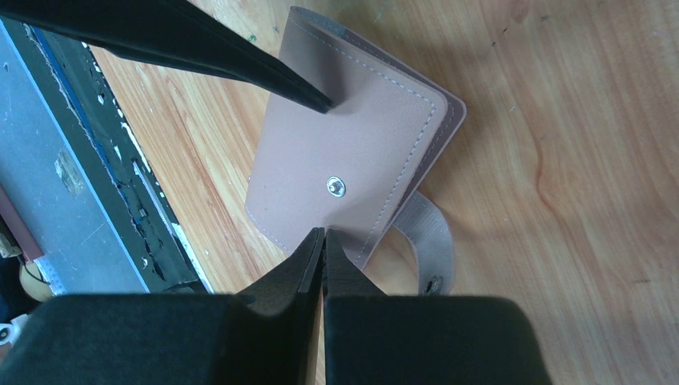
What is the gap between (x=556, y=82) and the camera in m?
0.107

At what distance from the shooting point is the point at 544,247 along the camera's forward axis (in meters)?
0.126

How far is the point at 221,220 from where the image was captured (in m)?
0.239

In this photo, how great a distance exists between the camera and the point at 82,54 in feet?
0.886

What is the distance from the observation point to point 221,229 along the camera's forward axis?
243mm

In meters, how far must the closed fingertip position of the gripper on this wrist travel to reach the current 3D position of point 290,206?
0.022

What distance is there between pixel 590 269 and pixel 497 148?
2.09 inches

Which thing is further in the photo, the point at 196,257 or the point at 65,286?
the point at 65,286

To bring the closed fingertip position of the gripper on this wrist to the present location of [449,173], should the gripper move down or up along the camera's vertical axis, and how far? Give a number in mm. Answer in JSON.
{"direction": "up", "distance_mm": 26}

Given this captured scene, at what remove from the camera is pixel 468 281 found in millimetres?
148

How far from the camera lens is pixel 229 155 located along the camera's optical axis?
8.24 inches

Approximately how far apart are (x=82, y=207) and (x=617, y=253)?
18.31 inches

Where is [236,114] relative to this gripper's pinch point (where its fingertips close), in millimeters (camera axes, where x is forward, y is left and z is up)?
(44, 50, 62)

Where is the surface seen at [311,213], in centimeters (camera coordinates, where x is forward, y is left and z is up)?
(15.3, 1.1, -1.0)

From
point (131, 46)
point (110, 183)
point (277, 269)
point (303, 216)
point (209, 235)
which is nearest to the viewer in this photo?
point (131, 46)

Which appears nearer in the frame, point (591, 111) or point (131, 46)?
point (131, 46)

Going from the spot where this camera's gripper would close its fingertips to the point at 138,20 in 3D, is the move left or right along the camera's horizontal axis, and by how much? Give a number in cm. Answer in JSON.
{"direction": "left", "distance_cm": 3.5}

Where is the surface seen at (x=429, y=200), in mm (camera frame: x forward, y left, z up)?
(145, -39, -4)

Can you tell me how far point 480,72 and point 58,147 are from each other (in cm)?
41.8

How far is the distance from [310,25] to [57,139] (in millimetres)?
362

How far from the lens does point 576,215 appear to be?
11.6cm

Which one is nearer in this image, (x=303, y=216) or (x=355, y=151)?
(x=355, y=151)

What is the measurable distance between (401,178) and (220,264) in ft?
0.617

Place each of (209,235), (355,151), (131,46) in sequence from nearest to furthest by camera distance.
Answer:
(131,46) < (355,151) < (209,235)

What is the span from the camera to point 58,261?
0.532 meters

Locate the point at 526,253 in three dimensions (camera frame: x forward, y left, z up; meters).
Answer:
(0.130, -0.072, -0.024)

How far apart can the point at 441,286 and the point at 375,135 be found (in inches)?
2.25
